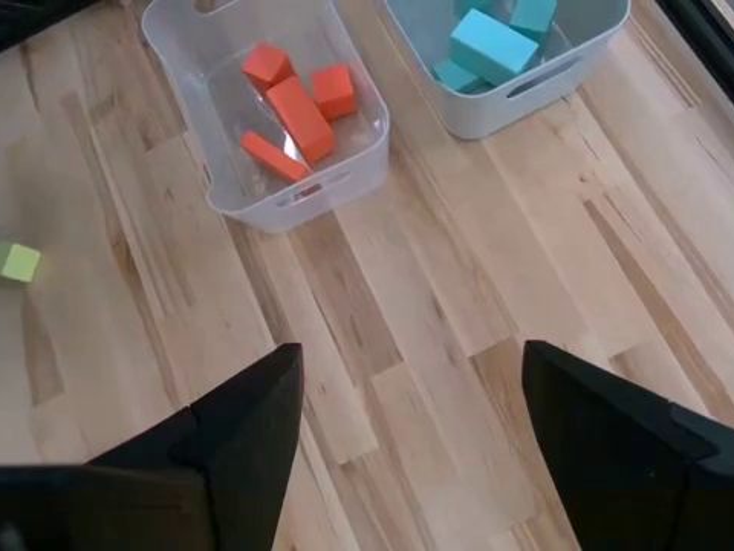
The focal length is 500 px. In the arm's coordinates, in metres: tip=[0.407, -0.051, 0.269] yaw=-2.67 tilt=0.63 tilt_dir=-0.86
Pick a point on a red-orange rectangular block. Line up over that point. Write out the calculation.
Red-orange rectangular block: at (309, 129)
Going straight down, the gripper lands at: (449, 389)
Gap right in the image: about -0.103 m
Gap up in the image: about 0.204 m
Image right, in the arm's axes = (cos(yaw), sin(yaw)) = (cos(-2.67), sin(-2.67)) = (-0.891, -0.454)
Image up, in the arm's axes = (-sin(yaw), cos(yaw)) = (0.454, -0.891)
Move = gap right * image right + gap up * image up = -0.103 * (-0.891, -0.454) + 0.204 * (0.454, -0.891) = (0.184, -0.135) m
Target = tip + move = (0.407, -0.051) + (0.184, -0.135) = (0.591, -0.186) m
Distance to move = sqrt(0.184^2 + (-0.135)^2) = 0.228 m
Already lined up (within 0.02 m)? 0.228 >= 0.02, so no
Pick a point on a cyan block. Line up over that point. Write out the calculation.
Cyan block: at (493, 51)
Going straight down, the gripper lands at: (449, 389)
Gap right in the image: about 0.044 m
Gap up in the image: about 0.248 m
Image right, in the arm's axes = (cos(yaw), sin(yaw)) = (cos(-2.67), sin(-2.67)) = (-0.891, -0.454)
Image up, in the arm's axes = (-sin(yaw), cos(yaw)) = (0.454, -0.891)
Move = gap right * image right + gap up * image up = 0.044 * (-0.891, -0.454) + 0.248 * (0.454, -0.891) = (0.073, -0.241) m
Target = tip + move = (0.407, -0.051) + (0.073, -0.241) = (0.480, -0.292) m
Distance to move = sqrt(0.073^2 + (-0.241)^2) = 0.252 m
Already lined up (within 0.02 m)? 0.252 >= 0.02, so no
